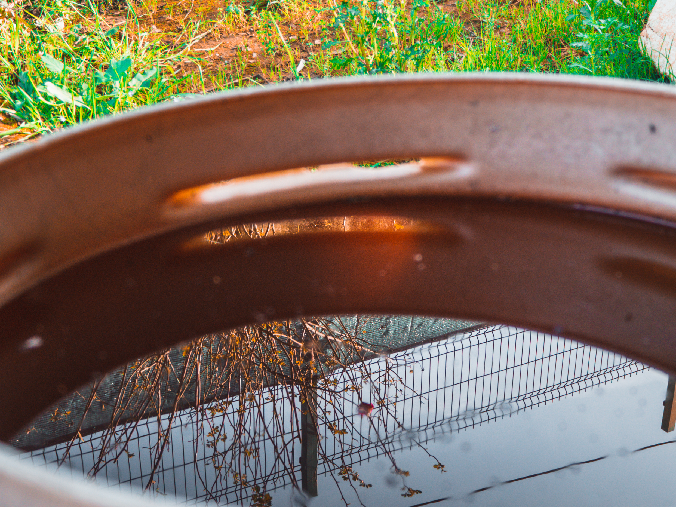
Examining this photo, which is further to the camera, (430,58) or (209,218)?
(430,58)

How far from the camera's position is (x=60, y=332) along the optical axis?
2.89 feet

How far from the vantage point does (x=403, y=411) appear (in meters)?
0.85

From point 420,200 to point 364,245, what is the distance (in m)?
0.10

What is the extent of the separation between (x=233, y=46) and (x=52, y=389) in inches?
99.1

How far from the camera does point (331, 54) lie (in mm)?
3054

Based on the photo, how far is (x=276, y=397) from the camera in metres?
0.87

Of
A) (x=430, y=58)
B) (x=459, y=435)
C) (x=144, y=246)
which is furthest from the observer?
(x=430, y=58)

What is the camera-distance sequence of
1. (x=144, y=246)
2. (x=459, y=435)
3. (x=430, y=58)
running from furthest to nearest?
(x=430, y=58)
(x=144, y=246)
(x=459, y=435)

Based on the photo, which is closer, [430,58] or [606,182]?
[606,182]

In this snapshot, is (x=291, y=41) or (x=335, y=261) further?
(x=291, y=41)

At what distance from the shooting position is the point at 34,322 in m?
0.88

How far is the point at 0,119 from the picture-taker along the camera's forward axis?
7.92 ft

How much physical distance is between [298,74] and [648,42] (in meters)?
1.09

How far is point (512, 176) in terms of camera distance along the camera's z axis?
103cm

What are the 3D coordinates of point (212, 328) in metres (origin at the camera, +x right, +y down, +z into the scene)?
(-0.12, 0.07, 0.92)

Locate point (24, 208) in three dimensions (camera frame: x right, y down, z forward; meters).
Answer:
(-0.28, -0.04, 0.84)

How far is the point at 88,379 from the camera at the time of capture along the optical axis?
0.84 metres

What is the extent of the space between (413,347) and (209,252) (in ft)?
0.79

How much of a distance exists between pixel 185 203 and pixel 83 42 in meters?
2.16

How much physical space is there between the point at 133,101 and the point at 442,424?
1.89 metres

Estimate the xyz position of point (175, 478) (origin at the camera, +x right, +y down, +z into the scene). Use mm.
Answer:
(-131, 182, 764)

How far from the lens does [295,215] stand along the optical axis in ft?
3.41
